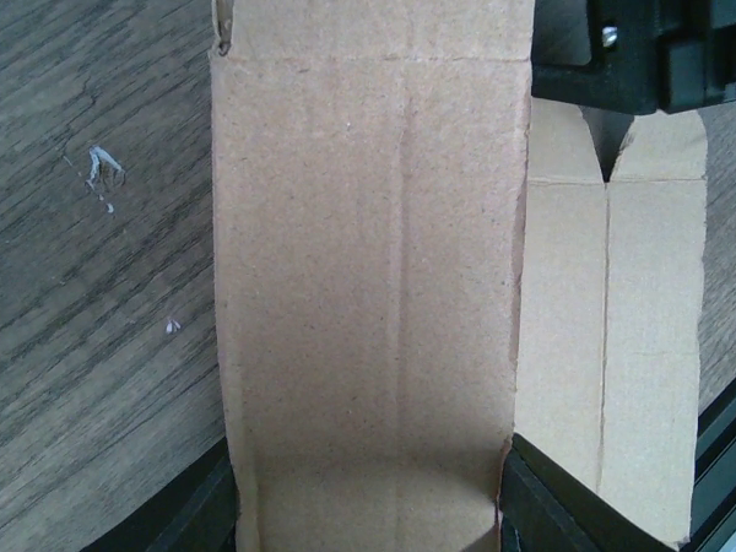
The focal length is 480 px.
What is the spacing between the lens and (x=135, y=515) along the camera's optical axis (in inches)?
2.38

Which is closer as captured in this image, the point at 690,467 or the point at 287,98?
the point at 287,98

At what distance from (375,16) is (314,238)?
1.34 inches

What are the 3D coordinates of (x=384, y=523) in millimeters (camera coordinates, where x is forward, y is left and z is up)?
(81, -3, -42)

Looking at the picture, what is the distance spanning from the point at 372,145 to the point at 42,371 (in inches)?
6.18

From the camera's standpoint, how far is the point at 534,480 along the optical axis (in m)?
0.069

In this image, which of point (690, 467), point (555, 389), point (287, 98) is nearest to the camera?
point (287, 98)

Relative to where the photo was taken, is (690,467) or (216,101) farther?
(690,467)

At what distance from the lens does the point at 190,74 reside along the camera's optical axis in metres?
0.177

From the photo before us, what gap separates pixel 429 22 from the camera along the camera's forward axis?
2.80 inches

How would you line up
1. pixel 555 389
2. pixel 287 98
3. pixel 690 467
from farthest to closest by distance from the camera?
pixel 690 467
pixel 555 389
pixel 287 98

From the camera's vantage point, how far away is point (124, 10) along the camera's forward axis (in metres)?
0.171

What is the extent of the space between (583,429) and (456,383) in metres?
0.175

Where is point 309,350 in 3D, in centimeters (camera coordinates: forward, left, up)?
(7.6, 0.9, -1.2)

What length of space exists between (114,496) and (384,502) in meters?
0.140

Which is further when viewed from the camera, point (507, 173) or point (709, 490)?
point (709, 490)

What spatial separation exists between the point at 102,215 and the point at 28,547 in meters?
0.120

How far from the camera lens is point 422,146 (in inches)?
2.88

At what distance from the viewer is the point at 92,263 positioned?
17.0 centimetres

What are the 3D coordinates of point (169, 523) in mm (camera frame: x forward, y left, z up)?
(59, 25, -31)

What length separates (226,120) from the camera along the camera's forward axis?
72mm

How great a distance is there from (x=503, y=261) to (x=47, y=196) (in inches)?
6.38

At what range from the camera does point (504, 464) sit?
0.079 meters
